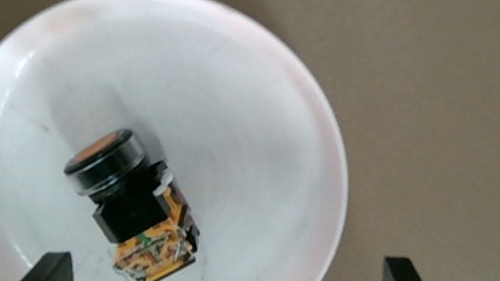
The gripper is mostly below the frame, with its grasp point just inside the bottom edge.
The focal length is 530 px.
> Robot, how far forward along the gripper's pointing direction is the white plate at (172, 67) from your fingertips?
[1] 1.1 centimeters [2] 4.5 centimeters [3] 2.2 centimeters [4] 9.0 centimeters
[4] 9.0 centimeters
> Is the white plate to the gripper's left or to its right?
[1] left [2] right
[1] left
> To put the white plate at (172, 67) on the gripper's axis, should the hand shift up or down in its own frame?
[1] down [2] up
[2] up
